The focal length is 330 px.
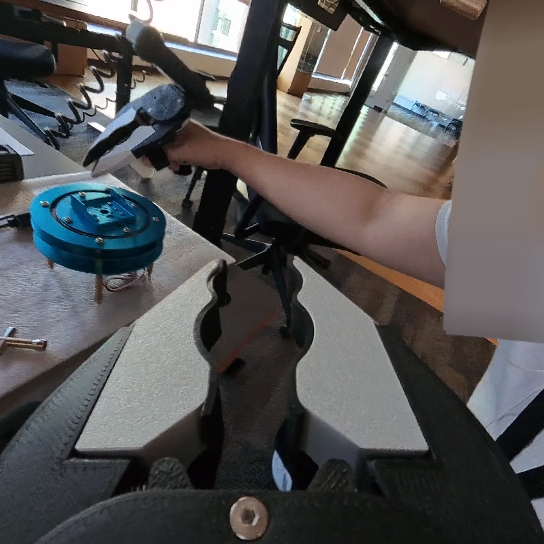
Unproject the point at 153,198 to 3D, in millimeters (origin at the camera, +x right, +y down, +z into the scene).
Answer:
(-708, -425, 1933)

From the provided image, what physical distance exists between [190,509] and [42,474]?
3.0 centimetres

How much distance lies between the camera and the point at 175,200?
6.542 feet

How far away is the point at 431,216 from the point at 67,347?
1.398ft

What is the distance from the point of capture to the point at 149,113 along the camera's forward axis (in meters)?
0.435

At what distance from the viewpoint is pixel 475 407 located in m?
0.312

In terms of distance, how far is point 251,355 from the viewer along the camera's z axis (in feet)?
4.209

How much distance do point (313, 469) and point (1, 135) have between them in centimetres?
71.1

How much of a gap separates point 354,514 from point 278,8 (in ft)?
2.706

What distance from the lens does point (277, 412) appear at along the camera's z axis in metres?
1.125

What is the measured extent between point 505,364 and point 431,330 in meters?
1.718

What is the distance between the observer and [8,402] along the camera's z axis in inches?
8.92

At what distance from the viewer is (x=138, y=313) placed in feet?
1.090

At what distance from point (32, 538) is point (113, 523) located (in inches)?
0.55

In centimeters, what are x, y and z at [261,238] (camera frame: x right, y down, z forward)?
(-7.2, -19.7, 199.6)

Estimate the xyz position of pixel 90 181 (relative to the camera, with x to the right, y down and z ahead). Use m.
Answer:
(-0.280, -0.137, 0.499)

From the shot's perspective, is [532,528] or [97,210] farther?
[97,210]

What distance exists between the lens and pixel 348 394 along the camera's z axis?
0.073 metres

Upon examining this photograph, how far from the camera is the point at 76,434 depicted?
0.063 meters
